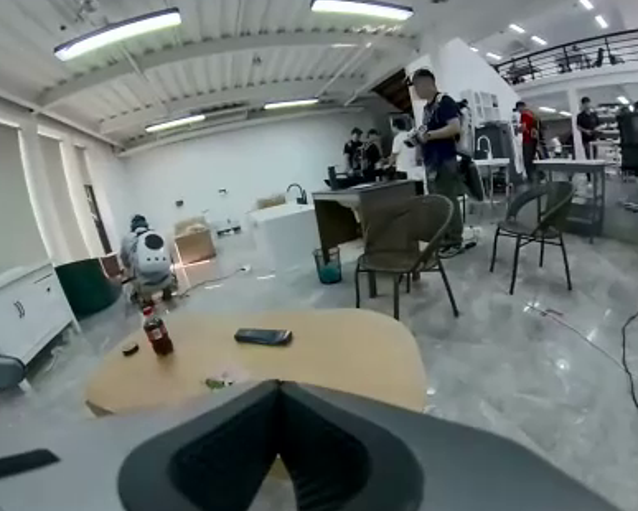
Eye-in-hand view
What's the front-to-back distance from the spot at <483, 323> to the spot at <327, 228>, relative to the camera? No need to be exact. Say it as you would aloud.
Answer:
One hundred two centimetres
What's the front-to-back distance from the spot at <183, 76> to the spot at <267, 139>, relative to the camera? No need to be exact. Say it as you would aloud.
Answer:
One hundred eighty-six centimetres
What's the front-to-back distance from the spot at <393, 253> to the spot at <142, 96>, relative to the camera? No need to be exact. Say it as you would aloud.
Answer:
One hundred seventy-three centimetres
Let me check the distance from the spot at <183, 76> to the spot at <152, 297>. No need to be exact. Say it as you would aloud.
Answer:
Three hundred forty-four centimetres
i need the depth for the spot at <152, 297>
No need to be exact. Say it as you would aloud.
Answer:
Two hundred twenty-five centimetres
